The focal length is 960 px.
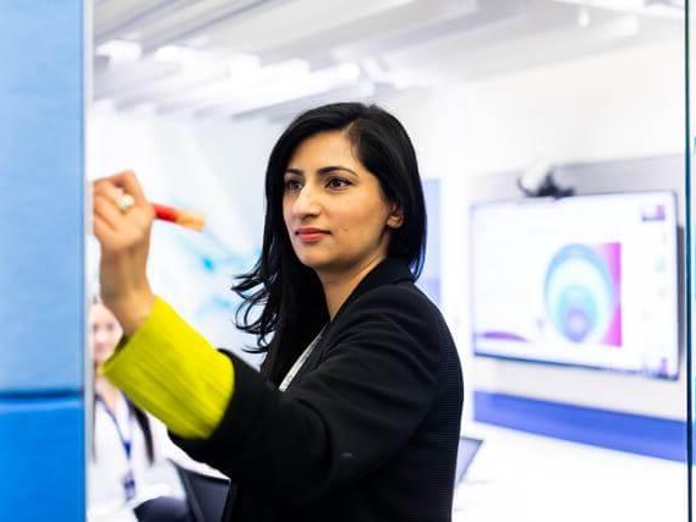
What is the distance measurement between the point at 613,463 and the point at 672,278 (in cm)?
95

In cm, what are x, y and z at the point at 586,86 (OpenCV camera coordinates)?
(116, -85, 468)

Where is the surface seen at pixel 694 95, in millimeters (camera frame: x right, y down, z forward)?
(578, -276, 1605)

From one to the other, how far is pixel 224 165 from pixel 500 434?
2177 millimetres

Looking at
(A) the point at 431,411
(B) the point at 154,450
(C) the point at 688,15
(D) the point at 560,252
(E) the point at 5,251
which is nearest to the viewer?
(E) the point at 5,251

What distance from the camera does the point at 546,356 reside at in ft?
16.1

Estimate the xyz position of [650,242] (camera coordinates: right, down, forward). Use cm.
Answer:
(138, -8, 440)

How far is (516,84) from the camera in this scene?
16.8 feet

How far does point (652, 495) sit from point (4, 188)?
3746 millimetres

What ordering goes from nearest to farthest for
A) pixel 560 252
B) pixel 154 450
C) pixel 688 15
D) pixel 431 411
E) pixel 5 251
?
pixel 5 251
pixel 431 411
pixel 688 15
pixel 154 450
pixel 560 252

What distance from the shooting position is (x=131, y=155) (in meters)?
5.31

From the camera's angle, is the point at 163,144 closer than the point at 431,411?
No

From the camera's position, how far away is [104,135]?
16.4ft

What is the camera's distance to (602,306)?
15.2ft

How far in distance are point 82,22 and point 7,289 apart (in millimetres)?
257

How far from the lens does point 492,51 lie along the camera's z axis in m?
4.63

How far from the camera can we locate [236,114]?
554cm

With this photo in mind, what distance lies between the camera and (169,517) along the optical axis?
12.3 feet

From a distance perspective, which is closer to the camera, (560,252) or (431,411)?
(431,411)

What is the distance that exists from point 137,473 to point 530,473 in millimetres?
1815

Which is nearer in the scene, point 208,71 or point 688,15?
point 688,15

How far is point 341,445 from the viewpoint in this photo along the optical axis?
886 mm

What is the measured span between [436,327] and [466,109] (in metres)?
4.56
